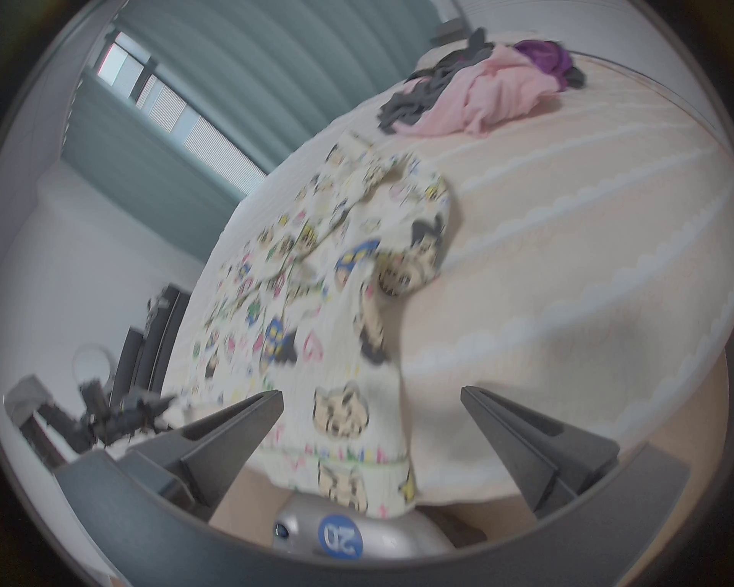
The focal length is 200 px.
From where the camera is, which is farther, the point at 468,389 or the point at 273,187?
the point at 273,187

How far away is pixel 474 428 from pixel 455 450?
0.018 meters

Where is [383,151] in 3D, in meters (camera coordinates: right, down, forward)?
(0.032, -0.262, 0.316)

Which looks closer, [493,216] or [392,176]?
[493,216]

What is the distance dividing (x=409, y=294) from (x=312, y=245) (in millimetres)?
170

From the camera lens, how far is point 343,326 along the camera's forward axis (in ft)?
0.507

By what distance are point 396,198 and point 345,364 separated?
0.627ft

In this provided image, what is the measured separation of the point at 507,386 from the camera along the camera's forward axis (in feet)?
0.307

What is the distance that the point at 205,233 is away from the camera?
5.926 ft

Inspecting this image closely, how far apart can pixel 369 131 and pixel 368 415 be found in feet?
1.958

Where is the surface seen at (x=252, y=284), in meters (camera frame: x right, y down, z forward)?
(-0.209, -0.016, 0.333)

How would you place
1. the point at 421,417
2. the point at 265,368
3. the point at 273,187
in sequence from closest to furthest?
1. the point at 421,417
2. the point at 265,368
3. the point at 273,187

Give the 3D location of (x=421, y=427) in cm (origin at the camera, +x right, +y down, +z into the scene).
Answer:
(3.5, 8.5, 10.9)

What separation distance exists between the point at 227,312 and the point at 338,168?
343 mm

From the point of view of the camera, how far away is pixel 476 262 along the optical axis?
0.454ft

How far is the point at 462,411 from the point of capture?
0.331 ft

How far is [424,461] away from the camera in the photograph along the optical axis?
98mm

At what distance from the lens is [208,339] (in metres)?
0.359

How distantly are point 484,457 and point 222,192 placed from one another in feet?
7.315

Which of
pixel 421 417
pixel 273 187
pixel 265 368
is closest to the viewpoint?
pixel 421 417

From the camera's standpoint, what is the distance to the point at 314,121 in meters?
1.126

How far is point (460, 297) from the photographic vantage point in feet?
0.441
